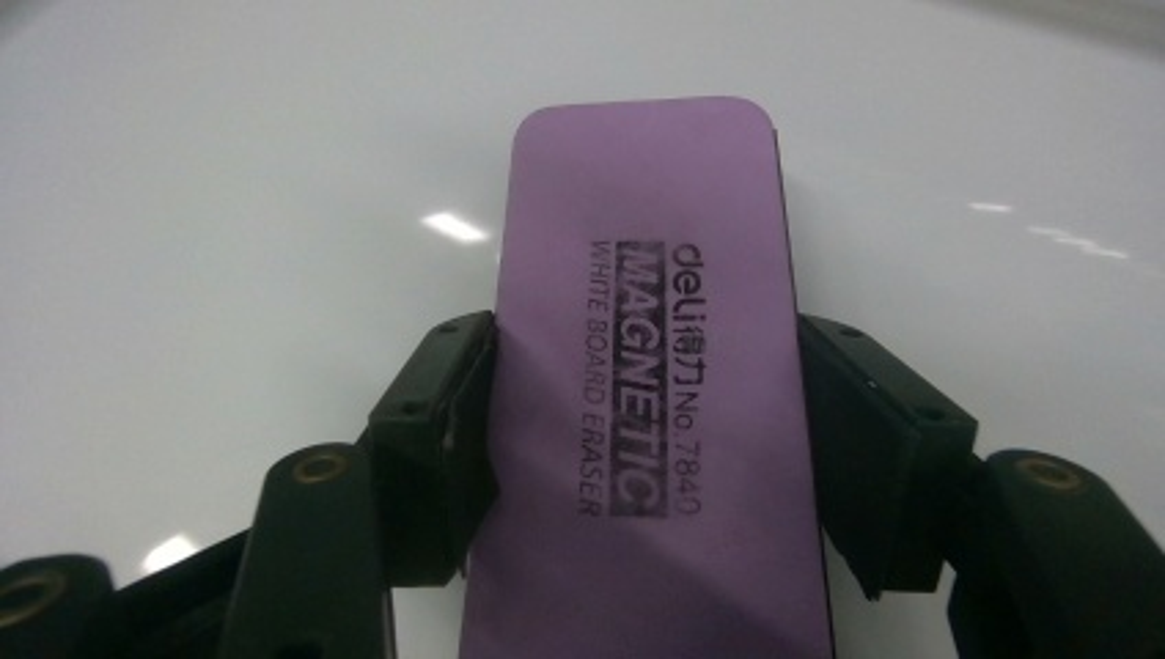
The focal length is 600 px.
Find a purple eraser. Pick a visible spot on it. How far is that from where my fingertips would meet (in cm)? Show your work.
Where the fingertips would meet: pixel (628, 364), depth: about 11.2 cm
Purple eraser: pixel (644, 558), depth: about 7.7 cm
Forward = object depth - fingertip depth = 7.7 - 11.2 = -3.5 cm
Right of the fingertips: about -0.1 cm
Down from the fingertips: about 2.3 cm
Total distance = sqrt(forward^2 + right^2 + down^2) = sqrt((-3.5)^2 + (-0.1)^2 + 2.3^2) = 4.2 cm
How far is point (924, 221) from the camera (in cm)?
13.6
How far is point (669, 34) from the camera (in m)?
0.164
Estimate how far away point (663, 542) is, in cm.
7.7
